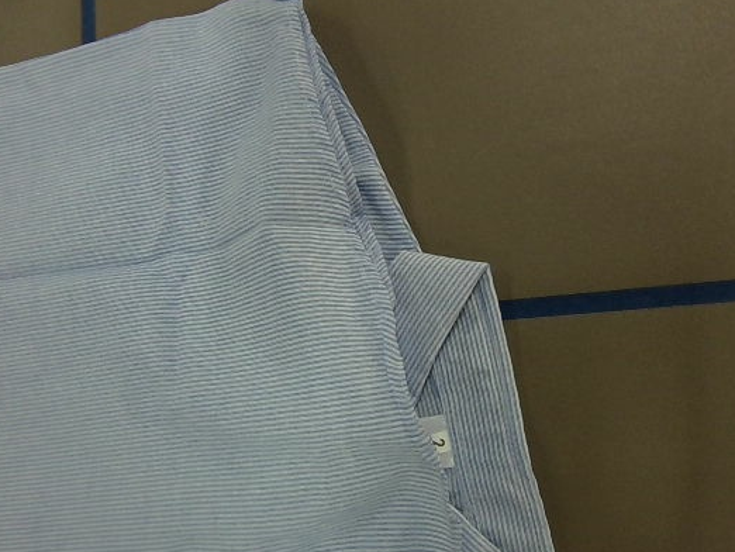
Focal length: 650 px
How much distance separates the camera from the point at (707, 400)? I need it in centimeters.
Answer: Roughly 28.8 cm
How much distance separates the camera from the point at (532, 118)? I need it in centimeters.
Answer: Roughly 32.2 cm
How much distance separates the camera from the point at (124, 430)? I need it in centimeters.
Answer: Roughly 36.1 cm
